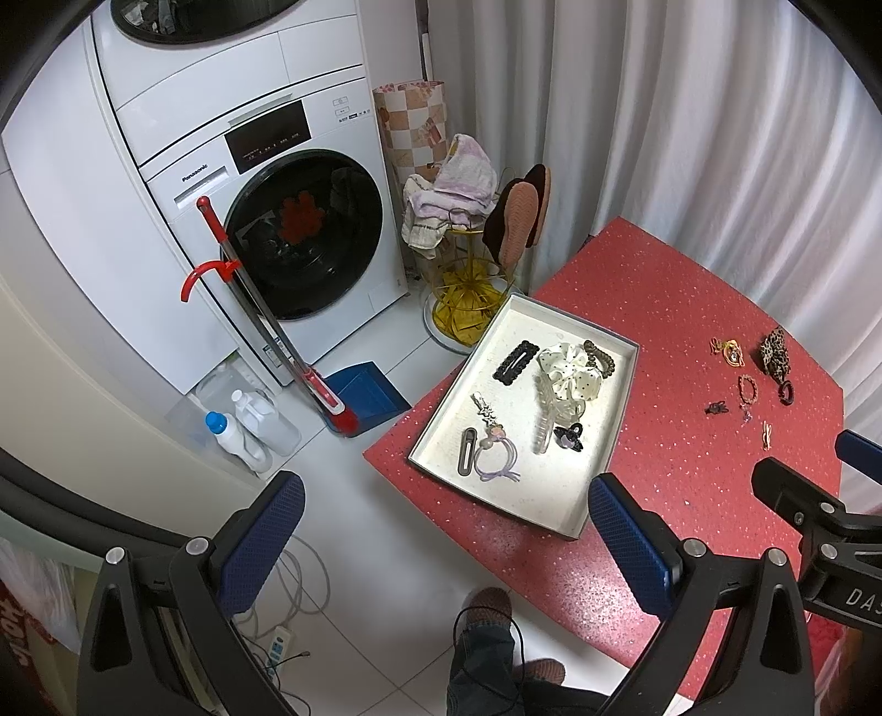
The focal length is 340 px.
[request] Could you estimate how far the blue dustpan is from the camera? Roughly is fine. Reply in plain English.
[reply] 109 centimetres, roughly.
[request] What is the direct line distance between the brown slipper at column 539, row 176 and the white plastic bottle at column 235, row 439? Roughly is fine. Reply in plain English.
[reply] That's roughly 109 centimetres.
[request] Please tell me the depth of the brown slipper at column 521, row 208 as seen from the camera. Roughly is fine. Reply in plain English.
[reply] About 70 centimetres.
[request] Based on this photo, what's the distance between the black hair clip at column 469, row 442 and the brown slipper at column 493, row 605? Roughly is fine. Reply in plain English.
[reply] Close to 61 centimetres.
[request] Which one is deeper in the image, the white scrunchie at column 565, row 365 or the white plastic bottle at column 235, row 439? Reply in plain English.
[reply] The white plastic bottle is further away.
